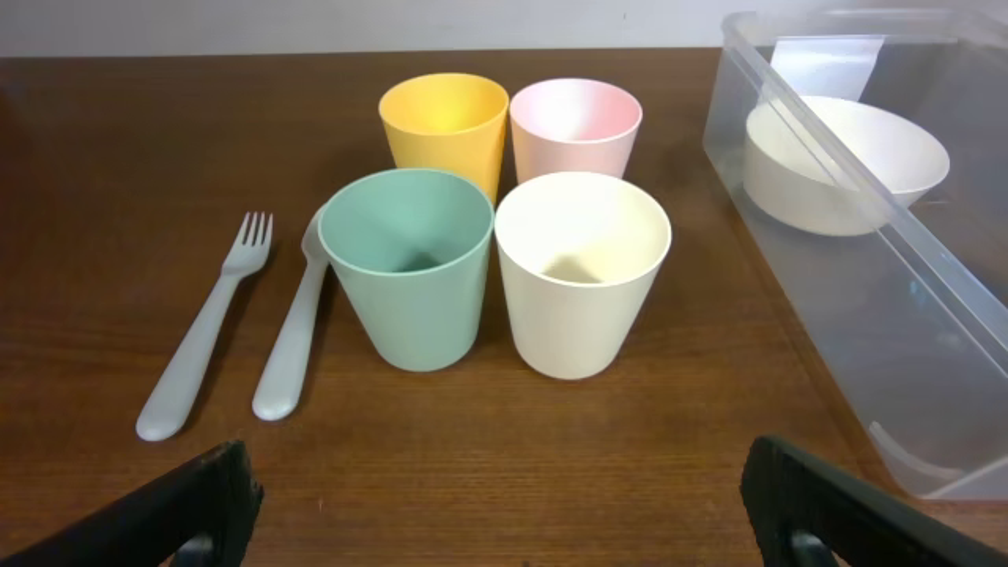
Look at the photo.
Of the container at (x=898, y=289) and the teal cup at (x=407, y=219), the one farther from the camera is the teal cup.
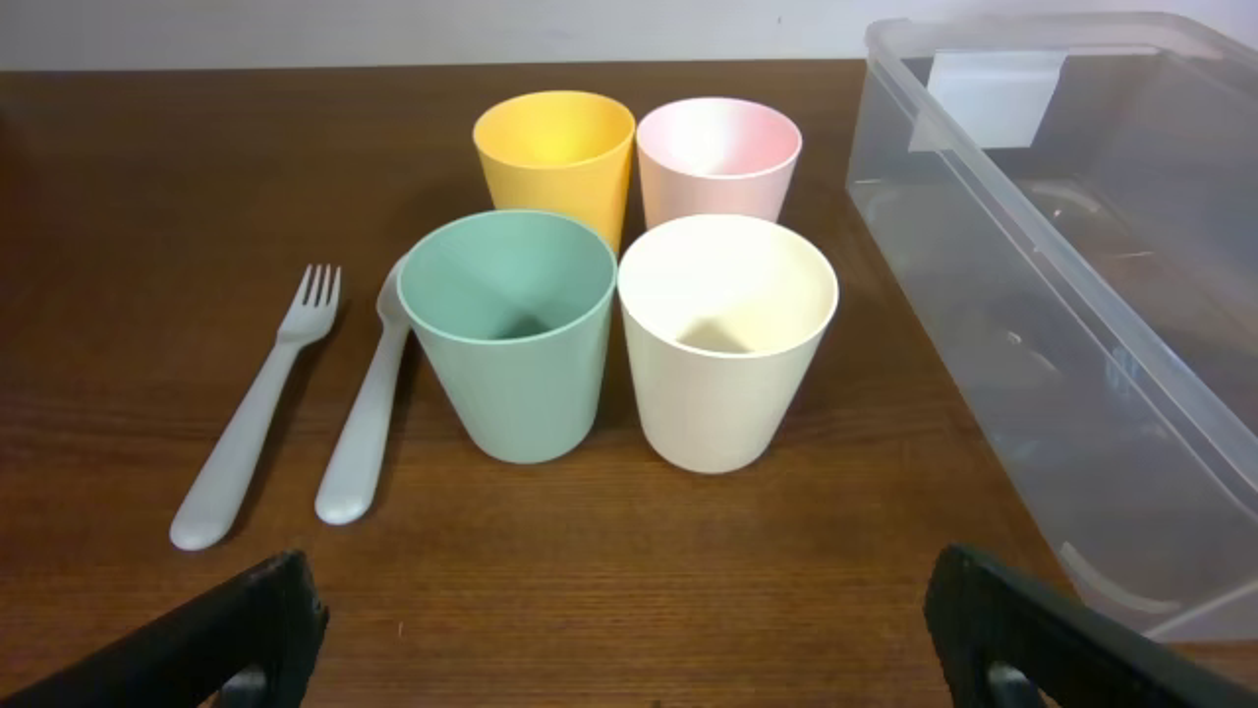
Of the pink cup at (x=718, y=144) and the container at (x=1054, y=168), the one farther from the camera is the container.
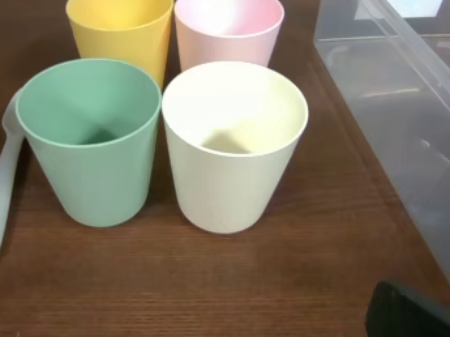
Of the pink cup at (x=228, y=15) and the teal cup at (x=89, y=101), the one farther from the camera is the pink cup.
